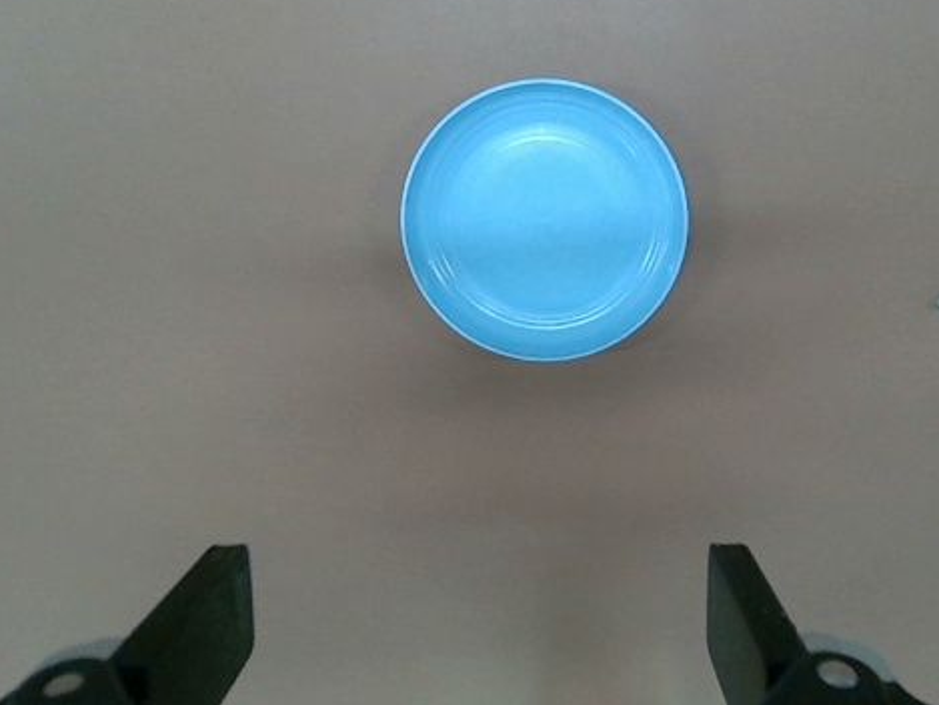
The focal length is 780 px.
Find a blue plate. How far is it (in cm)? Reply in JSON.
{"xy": [545, 209], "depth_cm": 54.9}
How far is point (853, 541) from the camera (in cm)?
60.3
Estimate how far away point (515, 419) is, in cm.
59.3
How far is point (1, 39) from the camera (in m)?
0.54
